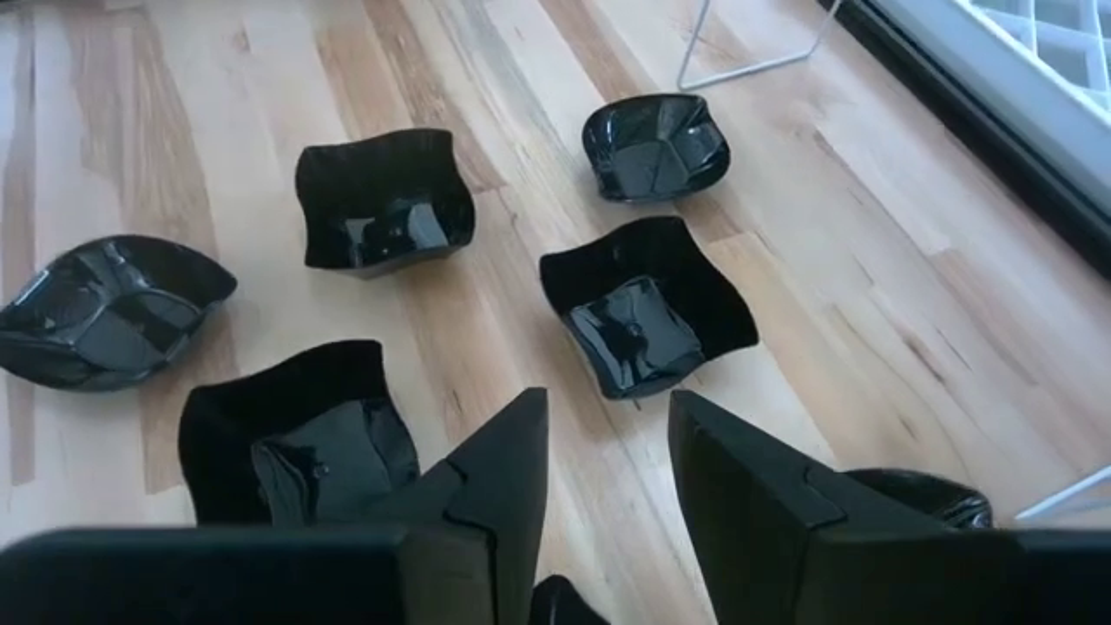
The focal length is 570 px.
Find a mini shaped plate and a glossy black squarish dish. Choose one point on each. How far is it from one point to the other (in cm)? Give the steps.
Mini shaped plate: pixel (387, 205), depth: about 31.5 cm
Glossy black squarish dish: pixel (101, 320), depth: about 27.1 cm
Offset in the image plane: about 14.1 cm
Depth offset = 31.5 - 27.1 = 4.4 cm
Total distance = sqrt(offset in the image plane^2 + depth offset^2) = sqrt(14.1^2 + 4.4^2) = 14.8 cm
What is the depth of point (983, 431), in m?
0.292
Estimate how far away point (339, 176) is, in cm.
31.2
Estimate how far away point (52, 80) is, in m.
0.364
